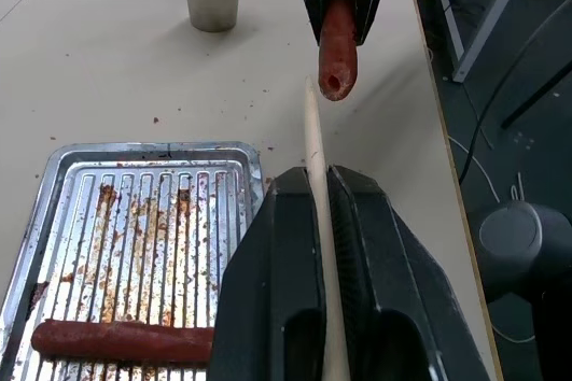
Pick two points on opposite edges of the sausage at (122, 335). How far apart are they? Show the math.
Actual span: about 1.8 cm
Edges: (121, 360), (123, 322)
Span in the image = sqrt((123 - 121)^2 + (360 - 322)^2) = 38 px
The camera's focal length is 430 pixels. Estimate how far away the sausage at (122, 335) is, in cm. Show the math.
Depth = focal length * actual span / span in the image = 430 * 1.8 / 38 = 20.4 cm
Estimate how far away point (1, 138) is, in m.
0.304
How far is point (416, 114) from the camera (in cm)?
35.7
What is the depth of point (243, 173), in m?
0.298
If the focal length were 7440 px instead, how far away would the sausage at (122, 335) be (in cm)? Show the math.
Depth = focal length * actual span / span in the image = 7440 * 1.8 / 38 = 352.4 cm
